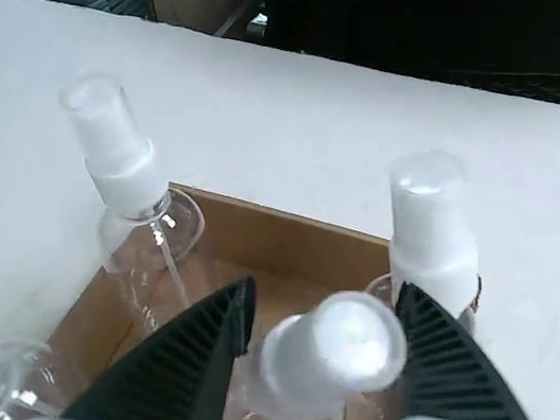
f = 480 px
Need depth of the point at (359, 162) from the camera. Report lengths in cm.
approx. 34.3 centimeters
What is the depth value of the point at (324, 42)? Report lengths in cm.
approx. 51.6 centimeters
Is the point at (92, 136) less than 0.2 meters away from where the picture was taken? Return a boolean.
true
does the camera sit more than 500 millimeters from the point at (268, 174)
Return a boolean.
false
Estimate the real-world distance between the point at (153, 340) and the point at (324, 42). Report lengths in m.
approx. 0.467 meters
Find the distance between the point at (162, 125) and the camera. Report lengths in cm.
approx. 36.6 centimeters
